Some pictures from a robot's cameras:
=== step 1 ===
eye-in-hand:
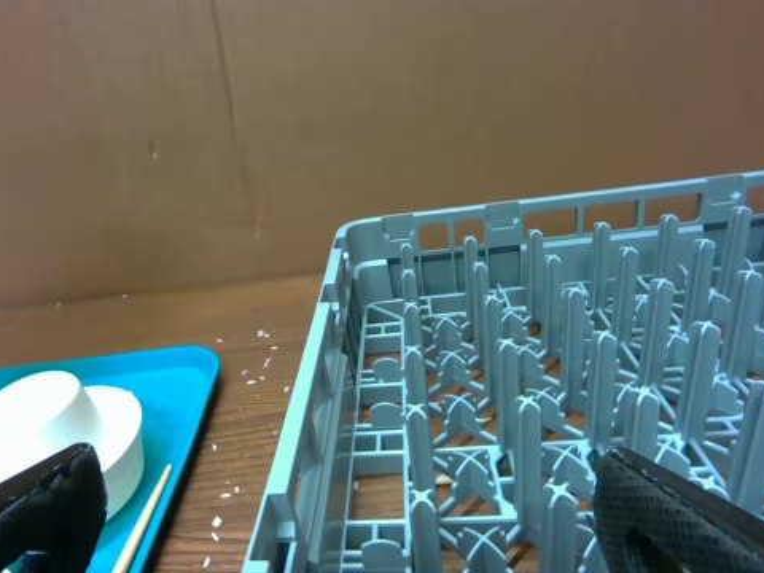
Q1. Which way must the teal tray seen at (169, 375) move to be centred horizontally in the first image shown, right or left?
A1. Right

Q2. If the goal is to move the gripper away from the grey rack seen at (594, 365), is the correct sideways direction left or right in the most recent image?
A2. Left

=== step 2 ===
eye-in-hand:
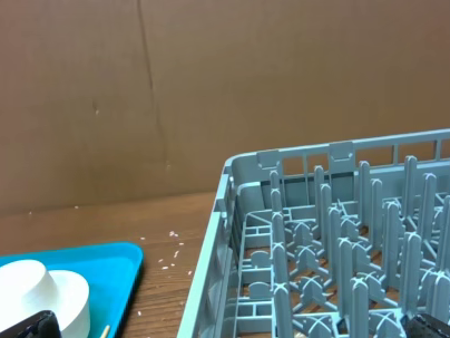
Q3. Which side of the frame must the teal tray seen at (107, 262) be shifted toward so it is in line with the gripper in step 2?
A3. Right

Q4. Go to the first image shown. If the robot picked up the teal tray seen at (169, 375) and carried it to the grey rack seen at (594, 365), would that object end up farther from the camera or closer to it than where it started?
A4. Closer

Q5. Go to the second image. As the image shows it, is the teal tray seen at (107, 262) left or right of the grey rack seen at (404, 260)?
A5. Left

